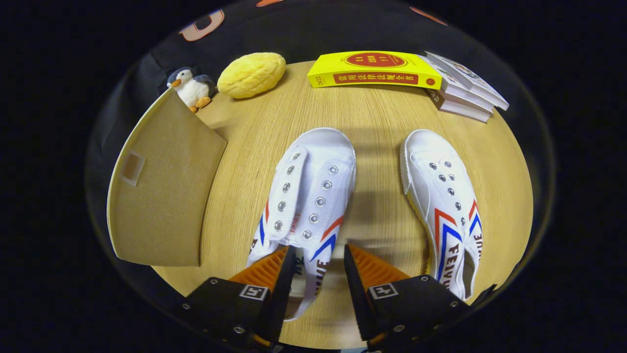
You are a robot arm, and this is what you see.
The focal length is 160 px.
What distance is the table at (372, 123) from the camera at? 225 millimeters.
Need the camera-distance difference: point (338, 117) minus point (353, 254). 115 millimeters.
How much greater is the camera distance to point (419, 148) than to point (328, 253)? 31 millimeters.
For this image, is point (365, 196) less than 75 millimeters away from the camera? No.
In this picture, how far from the camera is point (430, 268)? 115 millimeters.
